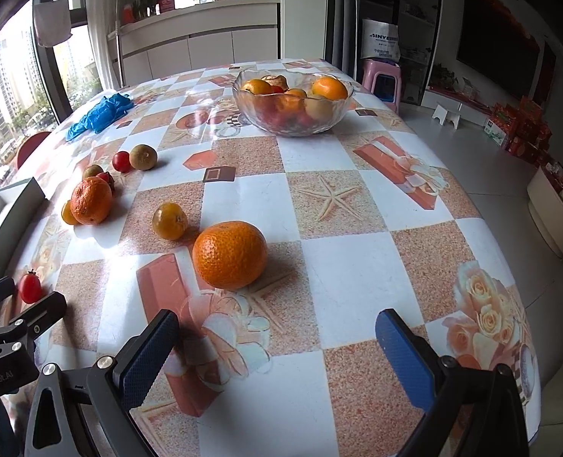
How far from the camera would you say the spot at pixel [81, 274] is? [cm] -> 12.1 cm.
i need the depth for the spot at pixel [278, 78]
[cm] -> 23.7 cm.
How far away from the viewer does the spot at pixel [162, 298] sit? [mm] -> 115 mm.
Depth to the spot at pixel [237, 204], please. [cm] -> 16.1 cm.
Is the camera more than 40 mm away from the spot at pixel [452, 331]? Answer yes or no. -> Yes.
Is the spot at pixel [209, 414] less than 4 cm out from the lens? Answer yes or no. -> No.
